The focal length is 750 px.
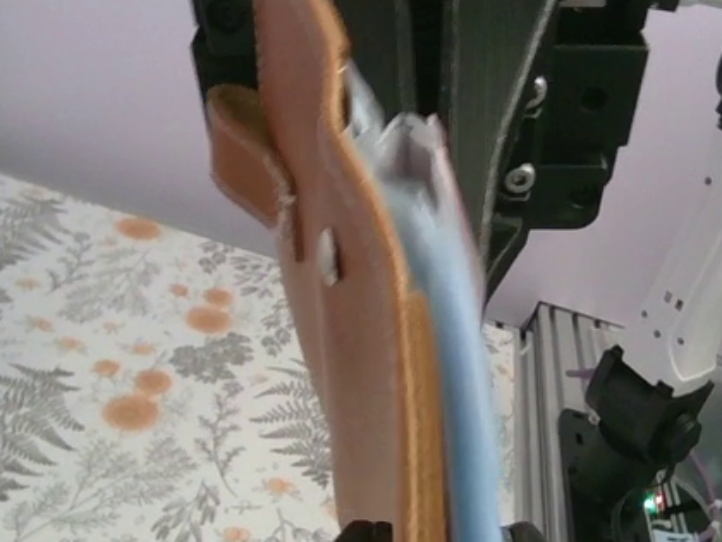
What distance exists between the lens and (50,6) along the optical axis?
842 mm

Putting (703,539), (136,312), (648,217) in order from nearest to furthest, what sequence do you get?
(703,539) → (136,312) → (648,217)

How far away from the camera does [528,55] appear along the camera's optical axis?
0.133 meters

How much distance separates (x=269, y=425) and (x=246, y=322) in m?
0.143

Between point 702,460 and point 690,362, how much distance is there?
25.2cm

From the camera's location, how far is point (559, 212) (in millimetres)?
183

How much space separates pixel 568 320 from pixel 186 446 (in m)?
0.502

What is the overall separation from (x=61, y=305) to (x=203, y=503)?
0.256 meters

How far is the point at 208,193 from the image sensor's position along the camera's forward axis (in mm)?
910

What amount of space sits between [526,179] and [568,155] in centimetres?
2.1

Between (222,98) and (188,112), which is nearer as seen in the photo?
(222,98)

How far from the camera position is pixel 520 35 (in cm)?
13.5

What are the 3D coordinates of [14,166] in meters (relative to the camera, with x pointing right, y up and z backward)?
(-0.412, 0.125, -0.935)

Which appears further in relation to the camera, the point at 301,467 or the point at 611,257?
the point at 611,257

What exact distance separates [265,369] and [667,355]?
0.348 meters

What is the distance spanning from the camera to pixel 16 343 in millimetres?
632

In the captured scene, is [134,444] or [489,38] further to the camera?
[134,444]

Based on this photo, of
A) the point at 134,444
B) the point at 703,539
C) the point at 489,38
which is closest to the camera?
the point at 489,38

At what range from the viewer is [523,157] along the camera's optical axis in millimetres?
161

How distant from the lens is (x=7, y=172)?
94.0cm

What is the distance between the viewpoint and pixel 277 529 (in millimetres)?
530

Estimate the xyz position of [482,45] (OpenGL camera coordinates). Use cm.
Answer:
(2.2, 4.0, -13.4)

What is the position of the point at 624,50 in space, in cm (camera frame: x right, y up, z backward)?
(6.0, 5.0, -16.4)
